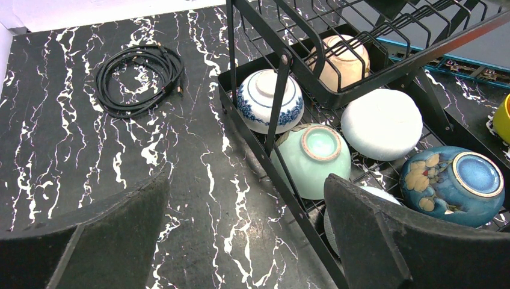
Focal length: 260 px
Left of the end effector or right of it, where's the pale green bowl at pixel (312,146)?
right
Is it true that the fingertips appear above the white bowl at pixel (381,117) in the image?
no
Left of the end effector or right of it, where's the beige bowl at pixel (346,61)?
right
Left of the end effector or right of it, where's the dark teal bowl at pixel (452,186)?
right
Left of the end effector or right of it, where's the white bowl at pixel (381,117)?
right
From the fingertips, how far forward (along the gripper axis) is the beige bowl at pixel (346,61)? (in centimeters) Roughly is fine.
28
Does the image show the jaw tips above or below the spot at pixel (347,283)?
above
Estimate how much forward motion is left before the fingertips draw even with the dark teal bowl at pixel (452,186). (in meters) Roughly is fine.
0.08
